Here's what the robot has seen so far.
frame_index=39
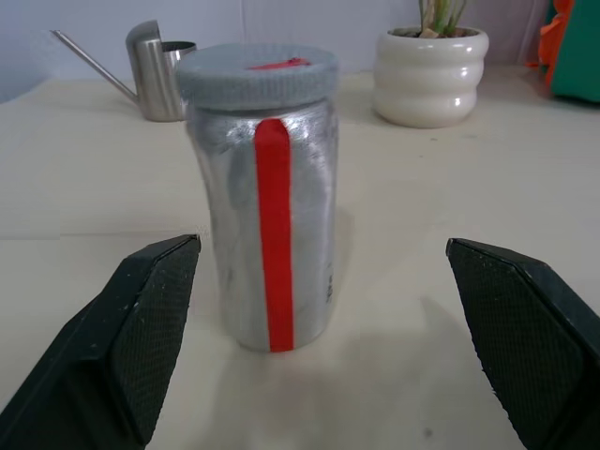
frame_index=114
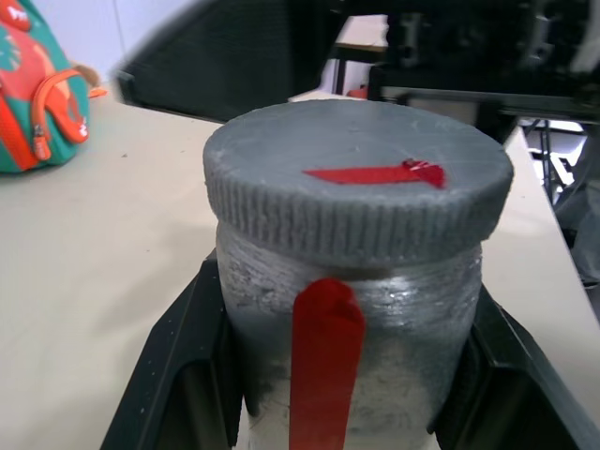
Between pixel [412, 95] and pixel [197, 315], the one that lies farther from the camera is pixel [412, 95].
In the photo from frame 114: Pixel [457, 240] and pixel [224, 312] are 4cm apart.
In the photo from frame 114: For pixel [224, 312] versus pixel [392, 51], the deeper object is pixel [392, 51].
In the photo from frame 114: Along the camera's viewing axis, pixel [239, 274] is 6cm out.
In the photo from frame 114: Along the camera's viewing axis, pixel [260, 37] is 9cm out.
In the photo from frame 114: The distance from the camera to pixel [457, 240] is 5cm.
